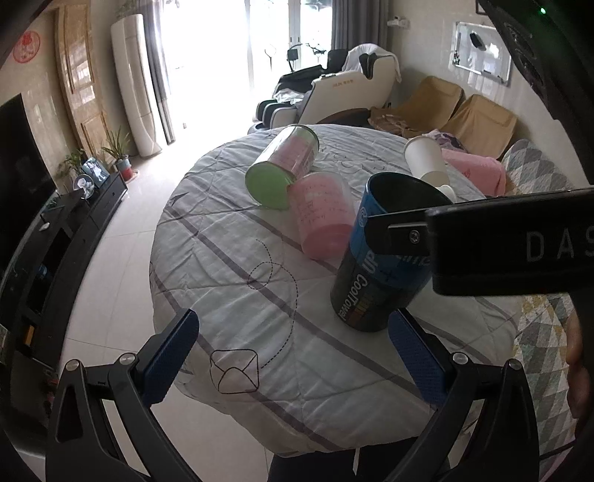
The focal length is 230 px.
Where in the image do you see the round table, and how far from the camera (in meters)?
(230,281), 0.203 meters

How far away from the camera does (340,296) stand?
0.530 ft

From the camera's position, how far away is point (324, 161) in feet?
1.171

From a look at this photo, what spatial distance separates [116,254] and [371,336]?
152.1 cm

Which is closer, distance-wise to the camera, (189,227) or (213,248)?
(213,248)

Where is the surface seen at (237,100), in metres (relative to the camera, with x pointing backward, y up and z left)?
(-2.590, 1.939, 0.729)

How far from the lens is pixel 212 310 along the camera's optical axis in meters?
0.182

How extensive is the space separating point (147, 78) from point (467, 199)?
8.950 ft

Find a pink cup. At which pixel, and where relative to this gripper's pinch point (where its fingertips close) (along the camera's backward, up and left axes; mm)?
(320, 215), offset (-62, 59, -25)

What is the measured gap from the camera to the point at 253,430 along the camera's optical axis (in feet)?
0.405

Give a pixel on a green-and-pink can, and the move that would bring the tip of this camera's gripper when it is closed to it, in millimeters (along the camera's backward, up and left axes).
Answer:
(283,167), offset (-106, 118, 8)

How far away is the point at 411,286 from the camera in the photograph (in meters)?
0.120

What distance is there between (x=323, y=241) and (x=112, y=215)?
186.3 centimetres

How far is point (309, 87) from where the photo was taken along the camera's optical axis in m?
1.749

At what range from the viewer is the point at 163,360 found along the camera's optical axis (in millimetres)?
69

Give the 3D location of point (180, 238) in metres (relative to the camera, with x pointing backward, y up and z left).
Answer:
(-0.241, 0.006, 0.127)

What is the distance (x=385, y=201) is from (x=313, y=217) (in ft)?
0.228

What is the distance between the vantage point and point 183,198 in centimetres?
29.4

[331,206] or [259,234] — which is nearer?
[331,206]

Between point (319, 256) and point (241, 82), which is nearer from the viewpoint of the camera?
point (319, 256)
